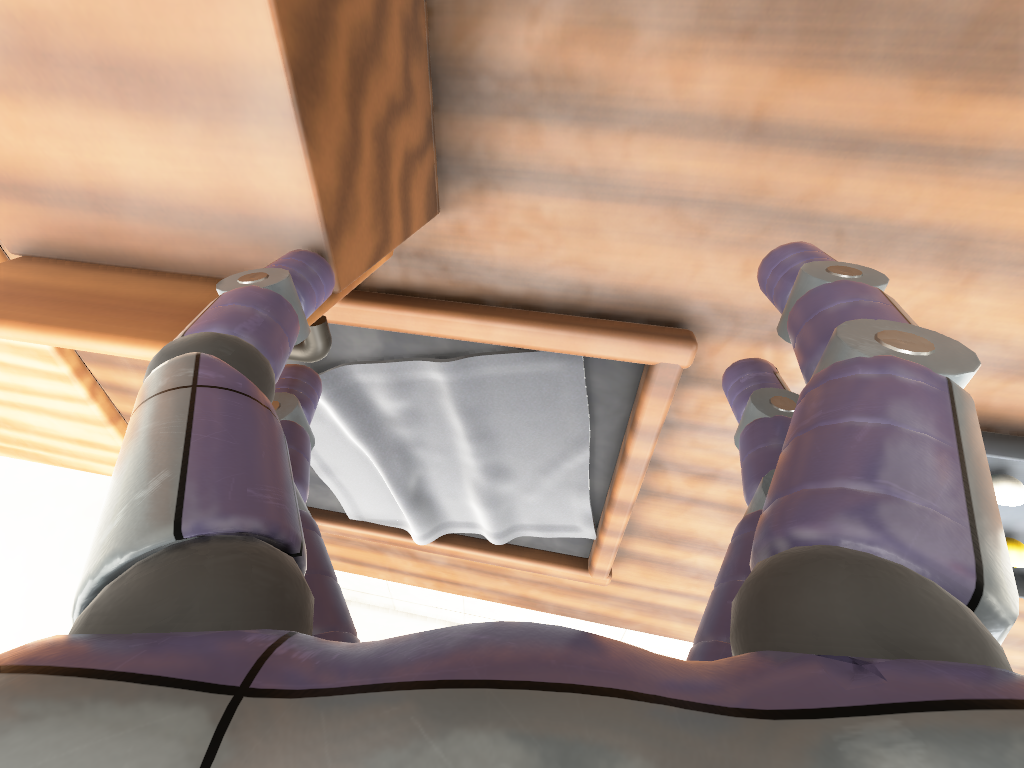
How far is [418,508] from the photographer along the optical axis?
1.300ft

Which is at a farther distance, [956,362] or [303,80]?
[303,80]

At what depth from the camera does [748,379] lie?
147 mm

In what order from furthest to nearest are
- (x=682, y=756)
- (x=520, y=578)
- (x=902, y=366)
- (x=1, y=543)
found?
1. (x=1, y=543)
2. (x=520, y=578)
3. (x=902, y=366)
4. (x=682, y=756)

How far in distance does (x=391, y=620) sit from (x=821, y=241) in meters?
2.867

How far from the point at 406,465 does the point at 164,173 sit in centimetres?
27.4

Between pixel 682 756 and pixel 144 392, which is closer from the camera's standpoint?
pixel 682 756

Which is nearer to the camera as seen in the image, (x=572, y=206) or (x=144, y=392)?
(x=144, y=392)

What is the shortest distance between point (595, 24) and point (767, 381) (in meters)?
0.181

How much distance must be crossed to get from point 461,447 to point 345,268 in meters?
0.221

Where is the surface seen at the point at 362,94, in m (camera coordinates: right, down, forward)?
(-0.056, -0.108, 0.151)

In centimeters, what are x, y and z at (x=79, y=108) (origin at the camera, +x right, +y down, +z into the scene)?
(-13.9, -8.9, 13.0)

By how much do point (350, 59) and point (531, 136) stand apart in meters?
0.106

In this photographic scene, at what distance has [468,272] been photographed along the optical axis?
0.272 meters

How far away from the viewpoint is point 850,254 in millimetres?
226

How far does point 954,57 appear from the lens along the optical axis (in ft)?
0.574

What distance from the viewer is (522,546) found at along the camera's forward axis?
0.438 m

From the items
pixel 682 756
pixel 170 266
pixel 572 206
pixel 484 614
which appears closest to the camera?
pixel 682 756

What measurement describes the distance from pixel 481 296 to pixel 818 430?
24.0 cm

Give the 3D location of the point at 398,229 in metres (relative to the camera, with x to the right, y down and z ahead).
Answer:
(-0.055, -0.075, 0.197)

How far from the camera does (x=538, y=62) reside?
7.90 inches

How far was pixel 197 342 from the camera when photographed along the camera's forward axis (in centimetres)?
8.3

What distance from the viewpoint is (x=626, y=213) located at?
9.21 inches
